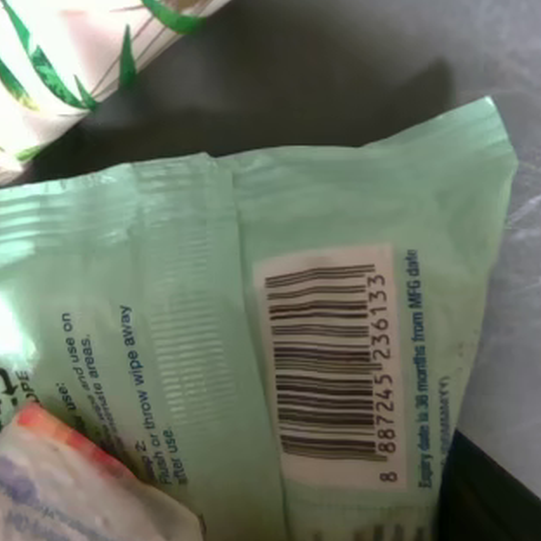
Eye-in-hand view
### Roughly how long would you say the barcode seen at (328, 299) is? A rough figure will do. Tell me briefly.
The length of the barcode seen at (328, 299) is about 27 mm.

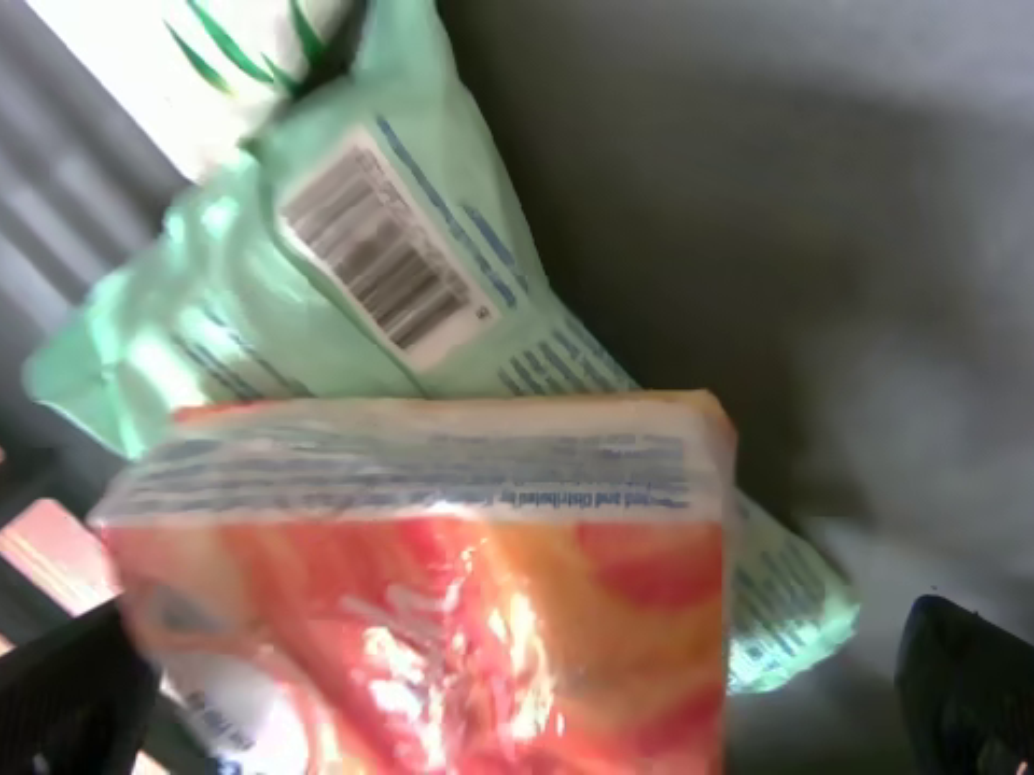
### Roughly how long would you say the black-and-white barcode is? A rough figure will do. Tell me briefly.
The length of the black-and-white barcode is about 24 mm.

